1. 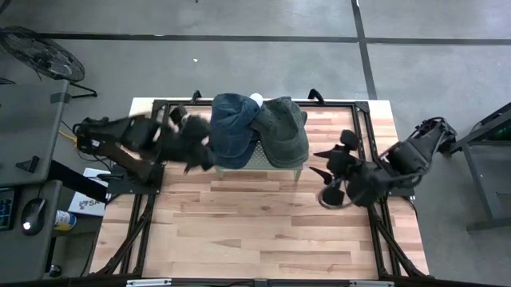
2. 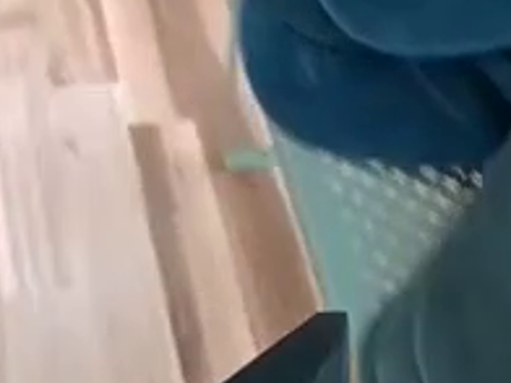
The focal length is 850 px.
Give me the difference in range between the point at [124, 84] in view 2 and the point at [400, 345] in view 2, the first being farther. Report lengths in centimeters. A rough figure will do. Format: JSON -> {"answer_cm": 30}
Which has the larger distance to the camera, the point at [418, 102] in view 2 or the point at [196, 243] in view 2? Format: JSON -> {"answer": "point at [196, 243] in view 2"}
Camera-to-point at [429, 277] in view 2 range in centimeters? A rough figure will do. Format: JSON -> {"answer_cm": 31}
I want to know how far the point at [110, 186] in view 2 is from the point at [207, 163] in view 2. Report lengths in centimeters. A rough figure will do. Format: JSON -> {"answer_cm": 6}
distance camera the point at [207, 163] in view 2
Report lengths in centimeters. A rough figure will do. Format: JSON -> {"answer_cm": 58}
